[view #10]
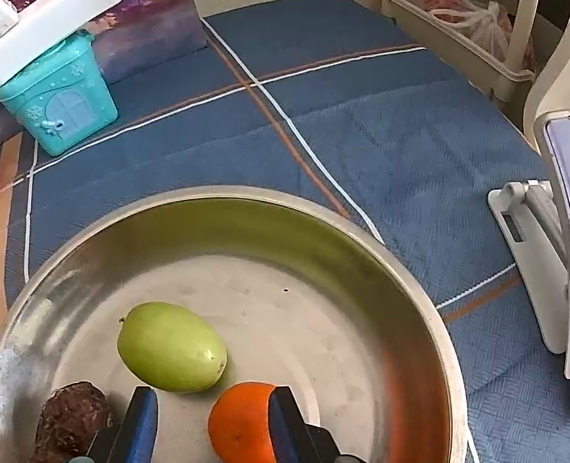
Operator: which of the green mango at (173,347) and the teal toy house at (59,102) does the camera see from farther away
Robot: teal toy house
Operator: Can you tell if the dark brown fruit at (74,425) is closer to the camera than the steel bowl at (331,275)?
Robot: Yes
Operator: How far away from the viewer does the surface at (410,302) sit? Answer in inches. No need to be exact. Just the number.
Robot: 6
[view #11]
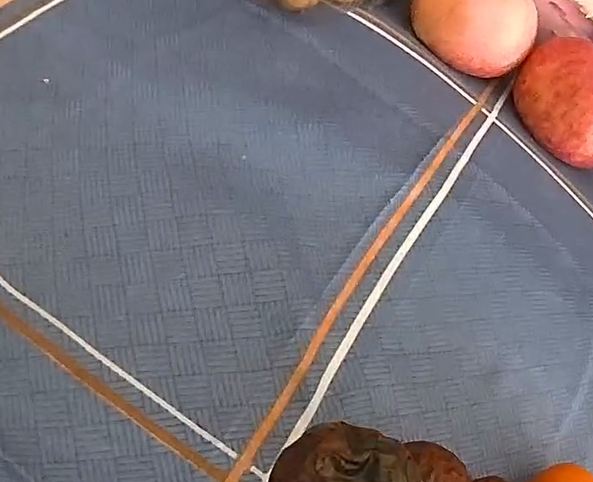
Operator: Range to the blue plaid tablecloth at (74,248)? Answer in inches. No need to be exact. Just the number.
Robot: 6
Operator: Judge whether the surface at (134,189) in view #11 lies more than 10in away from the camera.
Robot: No
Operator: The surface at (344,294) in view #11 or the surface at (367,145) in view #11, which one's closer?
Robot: surface at (344,294) in view #11
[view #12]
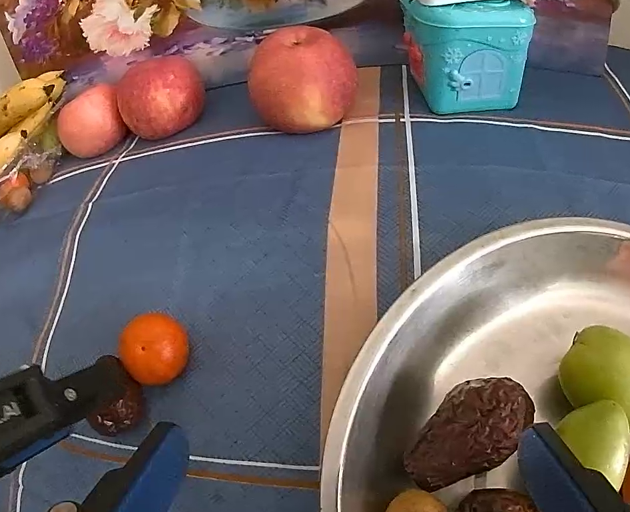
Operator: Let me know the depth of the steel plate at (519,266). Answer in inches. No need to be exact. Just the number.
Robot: 7
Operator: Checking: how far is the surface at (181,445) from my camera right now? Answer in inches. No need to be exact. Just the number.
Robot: 4
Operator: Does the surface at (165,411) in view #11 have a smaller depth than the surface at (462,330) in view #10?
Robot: Yes
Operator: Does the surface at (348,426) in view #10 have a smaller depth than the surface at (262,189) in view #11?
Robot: Yes
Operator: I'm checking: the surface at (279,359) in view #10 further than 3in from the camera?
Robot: Yes
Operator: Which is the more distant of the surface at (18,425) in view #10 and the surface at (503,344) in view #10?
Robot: surface at (503,344) in view #10
